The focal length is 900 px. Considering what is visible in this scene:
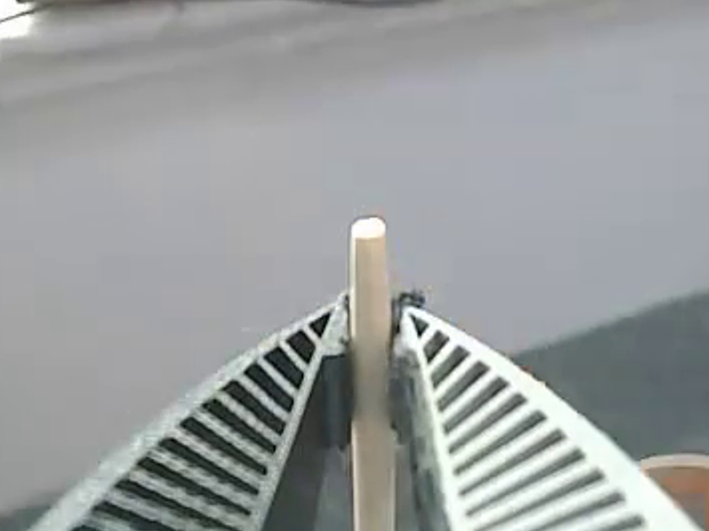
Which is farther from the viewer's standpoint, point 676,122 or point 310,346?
point 676,122

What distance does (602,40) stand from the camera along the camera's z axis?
481 millimetres

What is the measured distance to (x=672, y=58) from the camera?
506 mm

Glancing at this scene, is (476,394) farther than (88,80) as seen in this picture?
No

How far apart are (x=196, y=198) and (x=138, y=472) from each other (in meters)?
0.357

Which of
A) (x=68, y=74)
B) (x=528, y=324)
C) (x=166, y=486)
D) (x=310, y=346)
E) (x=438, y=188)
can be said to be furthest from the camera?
(x=528, y=324)

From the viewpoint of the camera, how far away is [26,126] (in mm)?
396

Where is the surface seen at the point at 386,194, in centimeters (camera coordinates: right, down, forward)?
(1.7, -3.9, 49.0)

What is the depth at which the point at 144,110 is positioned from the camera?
411mm

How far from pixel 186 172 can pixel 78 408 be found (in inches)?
5.89

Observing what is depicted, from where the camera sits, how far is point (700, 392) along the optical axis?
0.558 metres

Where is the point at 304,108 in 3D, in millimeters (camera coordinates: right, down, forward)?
(-25, -77, 439)

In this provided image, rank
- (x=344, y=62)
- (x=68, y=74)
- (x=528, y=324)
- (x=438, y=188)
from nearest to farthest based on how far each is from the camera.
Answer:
(x=68, y=74) < (x=344, y=62) < (x=438, y=188) < (x=528, y=324)

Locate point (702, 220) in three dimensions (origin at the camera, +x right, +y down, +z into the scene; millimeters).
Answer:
(231, -30, 594)

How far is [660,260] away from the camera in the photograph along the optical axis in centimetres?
60.2

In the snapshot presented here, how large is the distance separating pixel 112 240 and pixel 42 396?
9.9 cm

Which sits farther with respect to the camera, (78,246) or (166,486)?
(78,246)

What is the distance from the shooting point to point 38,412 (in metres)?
0.489

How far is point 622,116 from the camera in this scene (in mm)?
519

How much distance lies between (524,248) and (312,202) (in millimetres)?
149

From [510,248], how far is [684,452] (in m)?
0.152

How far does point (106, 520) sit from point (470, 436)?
0.040 metres

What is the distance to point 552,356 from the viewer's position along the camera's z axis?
0.594 meters
